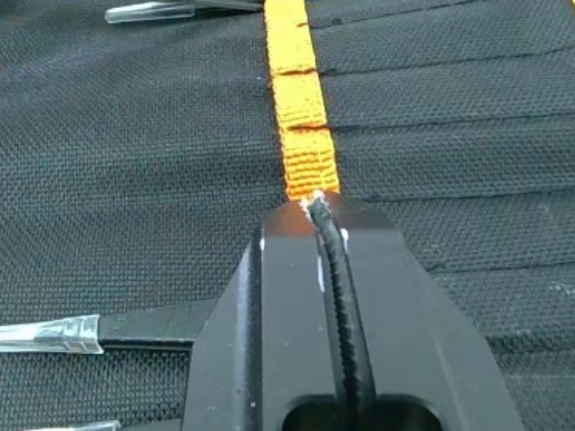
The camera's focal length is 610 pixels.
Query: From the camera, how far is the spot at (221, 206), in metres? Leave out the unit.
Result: 0.122
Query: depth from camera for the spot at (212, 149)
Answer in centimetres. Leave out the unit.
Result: 12.5
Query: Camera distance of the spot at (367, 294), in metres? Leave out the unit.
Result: 0.070
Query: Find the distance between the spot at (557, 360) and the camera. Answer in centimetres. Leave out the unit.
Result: 10.1
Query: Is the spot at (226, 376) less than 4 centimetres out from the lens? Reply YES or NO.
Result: NO.
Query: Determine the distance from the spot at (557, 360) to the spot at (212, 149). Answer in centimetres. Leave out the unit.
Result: 7.3
